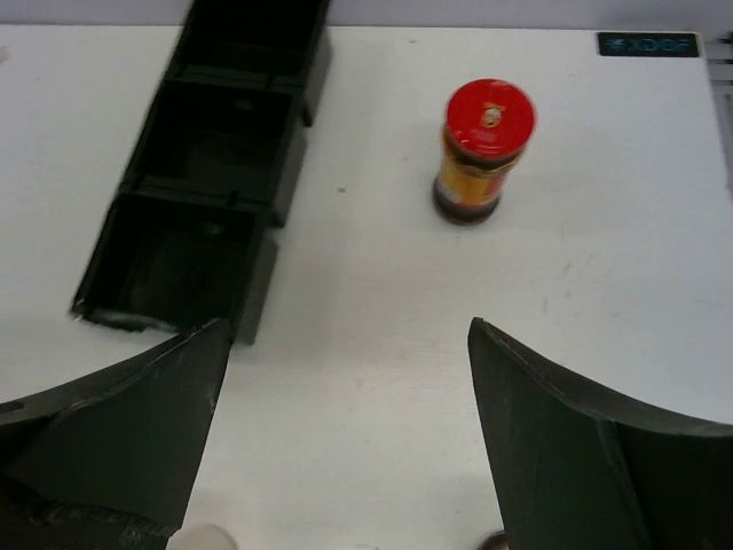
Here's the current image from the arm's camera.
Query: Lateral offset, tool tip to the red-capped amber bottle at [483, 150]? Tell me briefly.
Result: That's 8.8 centimeters right.
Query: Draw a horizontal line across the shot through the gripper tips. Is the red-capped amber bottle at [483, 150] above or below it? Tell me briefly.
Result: The red-capped amber bottle at [483, 150] appears above the gripper tips in the shot.
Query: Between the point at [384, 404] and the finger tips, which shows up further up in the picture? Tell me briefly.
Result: In the picture, the finger tips appear further up.
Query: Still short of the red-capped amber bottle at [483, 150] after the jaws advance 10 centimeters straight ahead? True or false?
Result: True.
